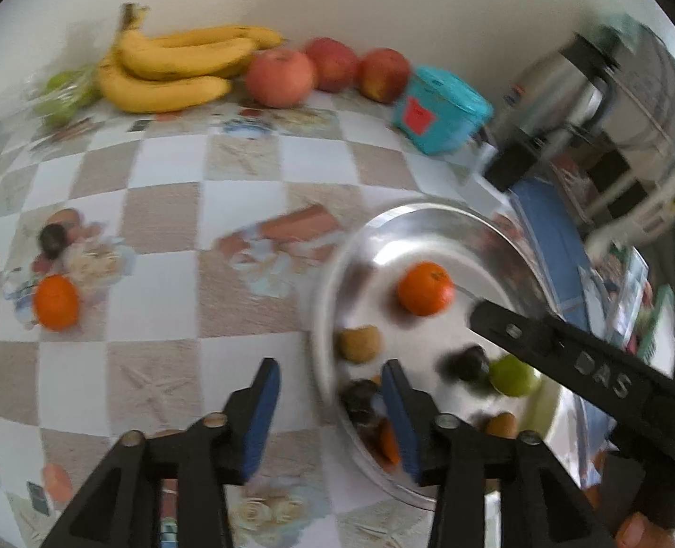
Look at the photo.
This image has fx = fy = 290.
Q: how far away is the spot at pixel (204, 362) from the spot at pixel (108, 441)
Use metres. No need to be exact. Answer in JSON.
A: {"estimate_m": 0.09}
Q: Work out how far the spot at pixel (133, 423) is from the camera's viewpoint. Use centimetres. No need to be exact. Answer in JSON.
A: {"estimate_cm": 13}
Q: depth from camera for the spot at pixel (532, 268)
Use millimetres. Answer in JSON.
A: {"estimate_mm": 234}
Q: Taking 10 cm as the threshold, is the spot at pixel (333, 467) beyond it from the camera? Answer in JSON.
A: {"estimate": true}
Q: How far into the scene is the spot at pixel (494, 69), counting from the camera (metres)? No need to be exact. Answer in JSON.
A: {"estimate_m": 0.37}
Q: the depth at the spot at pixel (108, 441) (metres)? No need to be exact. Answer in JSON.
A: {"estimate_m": 0.11}
